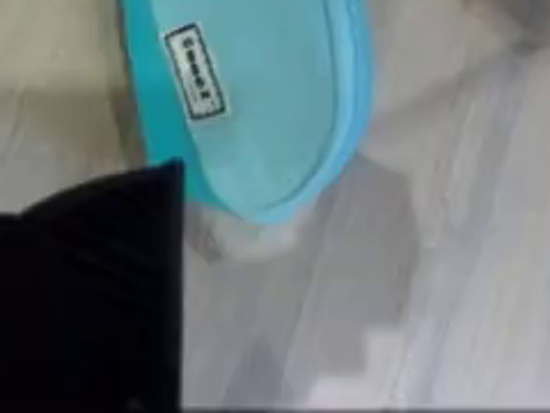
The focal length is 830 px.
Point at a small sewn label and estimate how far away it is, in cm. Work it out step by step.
Location: (205, 102)
Endpoints: (179, 30), (211, 119)
Span in the image = √((211 - 179)² + (119 - 30)²) = 95 px
True span ≈ 3.4 cm
Distance from the camera = focal length × true span / span in the image = 830 × 3.4 / 95 = 29.7 cm
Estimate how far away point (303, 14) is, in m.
0.270
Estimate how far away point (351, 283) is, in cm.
34.2
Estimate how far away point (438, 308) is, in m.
0.349
